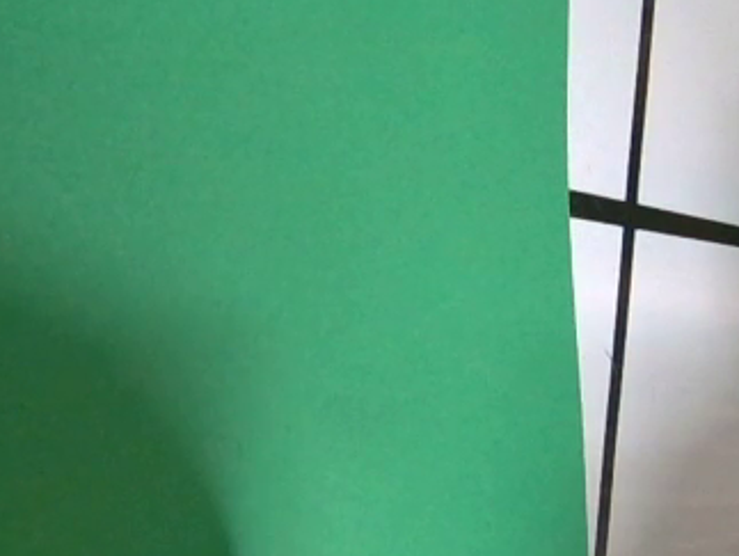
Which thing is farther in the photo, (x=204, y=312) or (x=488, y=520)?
(x=488, y=520)

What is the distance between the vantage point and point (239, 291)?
0.09 metres

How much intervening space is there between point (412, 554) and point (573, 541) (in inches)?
1.55

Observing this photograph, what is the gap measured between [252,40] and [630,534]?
0.11m

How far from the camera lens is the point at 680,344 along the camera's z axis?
0.17 m

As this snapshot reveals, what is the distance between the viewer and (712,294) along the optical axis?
0.18 meters

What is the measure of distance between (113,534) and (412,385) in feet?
0.14

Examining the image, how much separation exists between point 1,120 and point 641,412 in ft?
0.40

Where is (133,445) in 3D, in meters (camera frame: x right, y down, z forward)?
(-0.022, 0.016, 0.083)

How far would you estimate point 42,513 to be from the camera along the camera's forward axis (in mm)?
76

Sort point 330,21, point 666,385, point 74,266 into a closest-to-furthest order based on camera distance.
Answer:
point 74,266 < point 330,21 < point 666,385

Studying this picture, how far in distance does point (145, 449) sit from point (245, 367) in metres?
0.01

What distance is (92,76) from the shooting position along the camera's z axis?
7.8cm

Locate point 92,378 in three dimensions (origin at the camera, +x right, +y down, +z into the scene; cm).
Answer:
(-2.5, 0.9, 7.9)

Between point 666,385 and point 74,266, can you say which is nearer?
point 74,266

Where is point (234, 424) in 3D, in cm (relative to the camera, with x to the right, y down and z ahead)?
(-1.4, 1.5, 9.2)

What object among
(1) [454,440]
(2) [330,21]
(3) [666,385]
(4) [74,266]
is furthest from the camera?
(3) [666,385]

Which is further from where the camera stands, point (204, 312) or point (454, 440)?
point (454, 440)

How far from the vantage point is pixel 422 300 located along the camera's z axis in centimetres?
11.4

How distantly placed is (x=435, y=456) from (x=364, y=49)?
51 millimetres

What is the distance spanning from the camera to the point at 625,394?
6.14 inches

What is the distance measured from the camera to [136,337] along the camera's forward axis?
8.3 centimetres

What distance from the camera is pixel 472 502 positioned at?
0.12 meters
